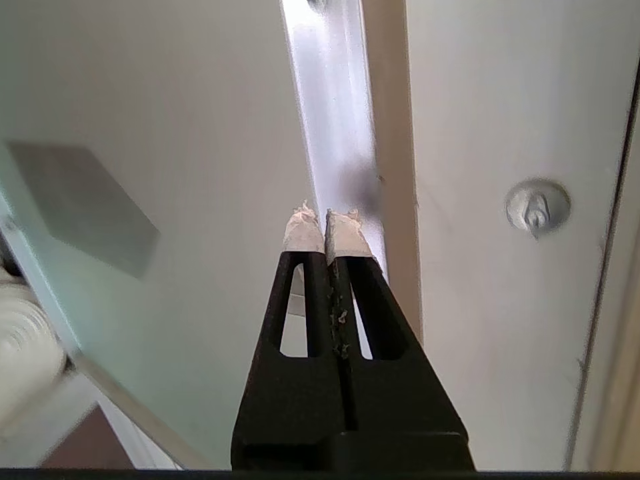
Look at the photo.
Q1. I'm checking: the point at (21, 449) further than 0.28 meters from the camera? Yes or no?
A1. Yes

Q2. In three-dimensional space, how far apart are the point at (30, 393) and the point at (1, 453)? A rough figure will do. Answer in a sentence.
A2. As the crow flies, the point at (30, 393) to the point at (1, 453) is 0.09 meters.

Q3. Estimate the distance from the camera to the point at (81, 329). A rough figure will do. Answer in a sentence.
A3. Measured from the camera, the point at (81, 329) is 0.61 meters away.

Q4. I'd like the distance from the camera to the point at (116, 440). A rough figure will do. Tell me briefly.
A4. The depth of the point at (116, 440) is 0.74 meters.

